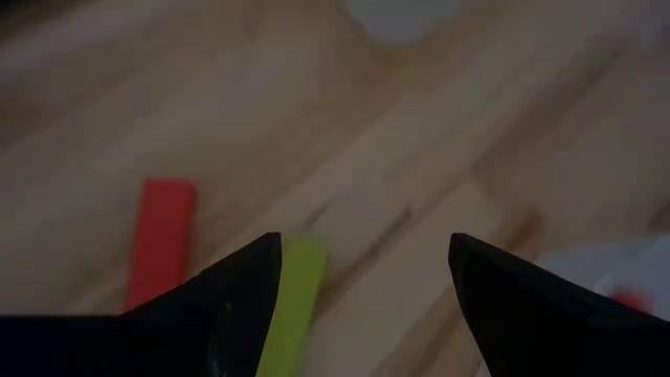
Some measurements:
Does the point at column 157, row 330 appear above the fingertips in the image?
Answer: No.
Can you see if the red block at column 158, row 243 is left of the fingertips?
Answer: Yes.
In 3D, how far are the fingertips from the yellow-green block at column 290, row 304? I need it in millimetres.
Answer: 105 millimetres.
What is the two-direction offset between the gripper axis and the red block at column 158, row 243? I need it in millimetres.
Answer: 108 millimetres to the left / 33 millimetres down.
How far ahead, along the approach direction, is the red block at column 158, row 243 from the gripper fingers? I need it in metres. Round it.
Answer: 0.07 metres.
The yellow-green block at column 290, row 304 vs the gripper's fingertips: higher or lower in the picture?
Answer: Lower.
